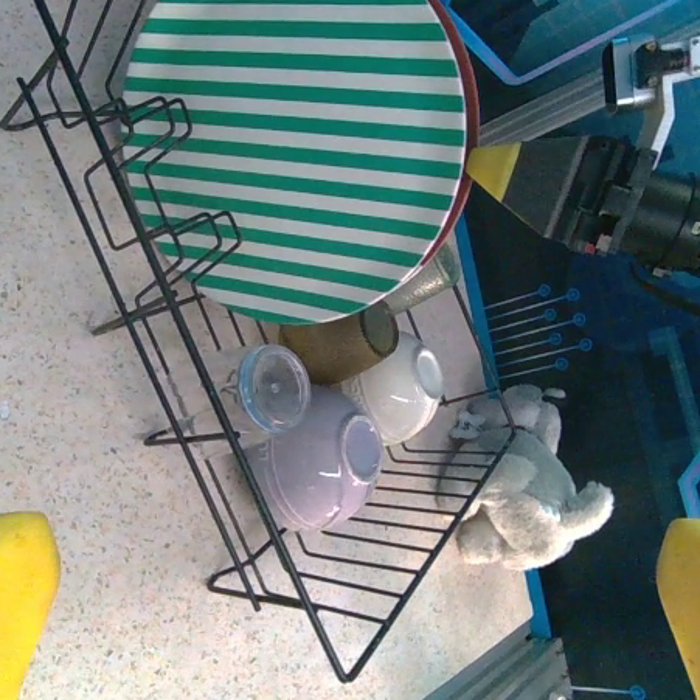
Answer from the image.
From the camera, how far is the cream bowl at x=399, y=388?
A: 536 mm
B: 1051 mm
A
Could you estimate how far the lavender cup at x=315, y=467 is from the fingertips of the gripper?
A: 343 mm
B: 159 mm
A
Teleop check: in the wrist view, should I jog up or down to line up with the red-rimmed plate at x=469, y=103, and how far?
A: 28 mm down
B: 28 mm up
B
Operator check: the red-rimmed plate at x=469, y=103 left or right of TCP?
A: left
B: right
B
Left or right: where is the small brown cup at x=336, y=346 relative to the jaws?
A: left
B: right
A
Should the end effector go left or right so it's aligned with the cream bowl at x=399, y=388?
A: left
B: right
B
